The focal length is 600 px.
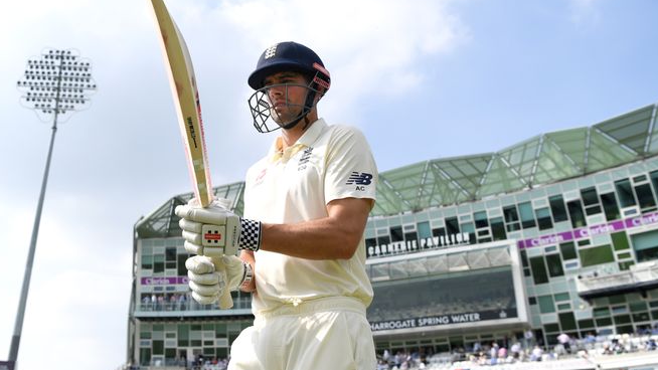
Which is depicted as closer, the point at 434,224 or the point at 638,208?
the point at 638,208

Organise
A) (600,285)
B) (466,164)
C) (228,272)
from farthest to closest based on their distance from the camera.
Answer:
(466,164)
(600,285)
(228,272)

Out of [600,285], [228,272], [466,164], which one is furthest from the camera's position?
[466,164]

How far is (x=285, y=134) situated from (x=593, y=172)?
4316 cm

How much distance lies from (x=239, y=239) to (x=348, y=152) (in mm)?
747

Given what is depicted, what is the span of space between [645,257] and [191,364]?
3323cm

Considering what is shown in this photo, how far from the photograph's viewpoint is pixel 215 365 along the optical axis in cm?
4573

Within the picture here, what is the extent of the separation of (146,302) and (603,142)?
121 feet

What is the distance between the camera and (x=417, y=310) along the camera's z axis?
42.1 meters

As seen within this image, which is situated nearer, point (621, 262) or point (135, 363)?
point (621, 262)

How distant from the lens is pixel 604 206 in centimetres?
4120

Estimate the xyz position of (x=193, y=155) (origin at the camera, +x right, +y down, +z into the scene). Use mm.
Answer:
(-641, -141, 2832)

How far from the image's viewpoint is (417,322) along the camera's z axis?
41.6 meters

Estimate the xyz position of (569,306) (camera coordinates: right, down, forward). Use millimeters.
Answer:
(15962, 8033, 40449)

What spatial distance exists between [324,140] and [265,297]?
871 mm

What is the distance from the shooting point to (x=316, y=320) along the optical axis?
9.20ft

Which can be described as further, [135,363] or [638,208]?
[135,363]

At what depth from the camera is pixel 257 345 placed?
287 centimetres

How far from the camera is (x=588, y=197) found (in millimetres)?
42046

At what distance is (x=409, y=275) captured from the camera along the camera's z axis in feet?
143

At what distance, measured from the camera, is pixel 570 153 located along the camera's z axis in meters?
42.7

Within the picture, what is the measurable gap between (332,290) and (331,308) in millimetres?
87

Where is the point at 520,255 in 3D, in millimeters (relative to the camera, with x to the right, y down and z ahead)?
(13520, 5004, 42936)
